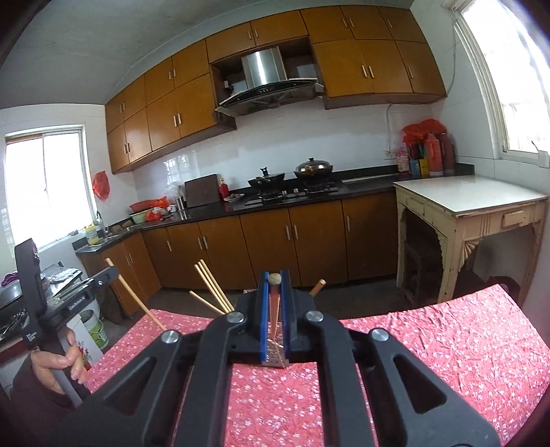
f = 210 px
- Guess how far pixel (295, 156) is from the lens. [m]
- 1.89 meters
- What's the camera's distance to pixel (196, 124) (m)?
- 1.61 meters
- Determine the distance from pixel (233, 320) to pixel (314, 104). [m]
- 2.03 meters
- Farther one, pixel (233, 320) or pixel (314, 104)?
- pixel (314, 104)
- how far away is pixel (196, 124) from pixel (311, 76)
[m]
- 1.16 meters
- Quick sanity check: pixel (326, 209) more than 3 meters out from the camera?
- no
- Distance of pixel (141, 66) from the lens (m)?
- 1.50 meters
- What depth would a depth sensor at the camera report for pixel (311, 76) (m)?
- 1.61 meters
